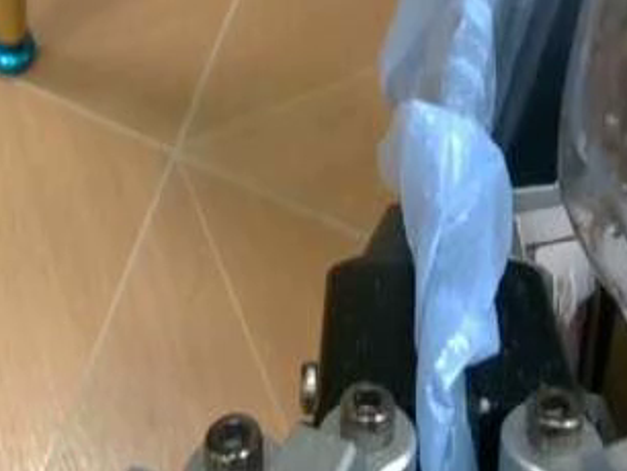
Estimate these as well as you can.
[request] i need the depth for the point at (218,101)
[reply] 49.6 centimetres
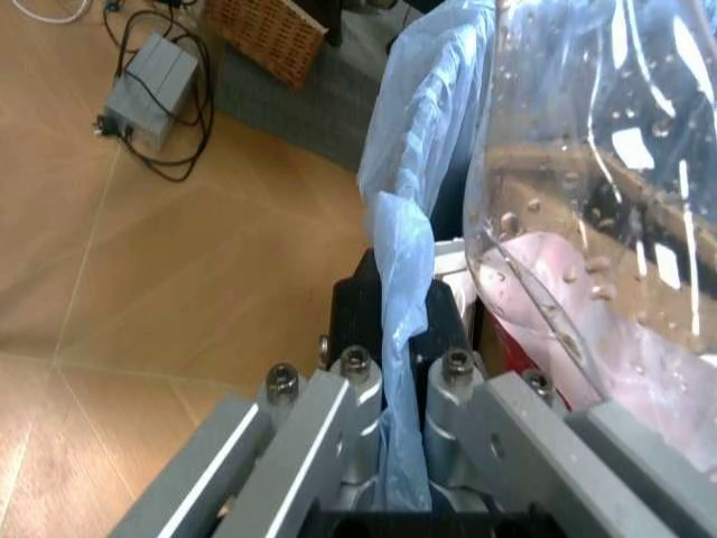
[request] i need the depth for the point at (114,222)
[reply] 82.9 centimetres
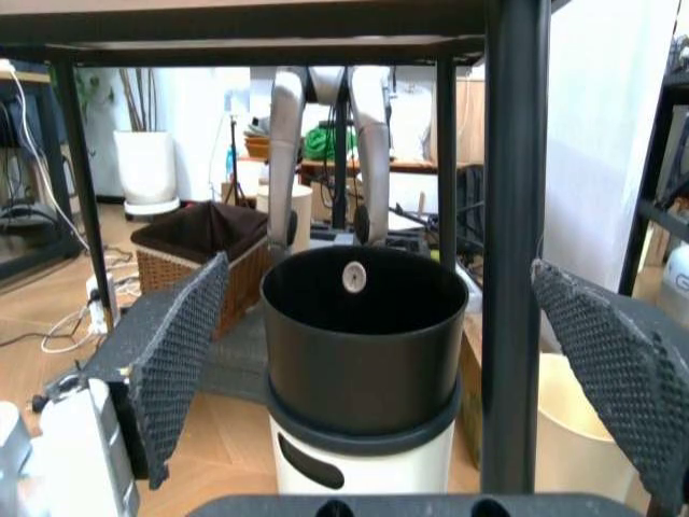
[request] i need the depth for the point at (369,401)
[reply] 29.5 centimetres
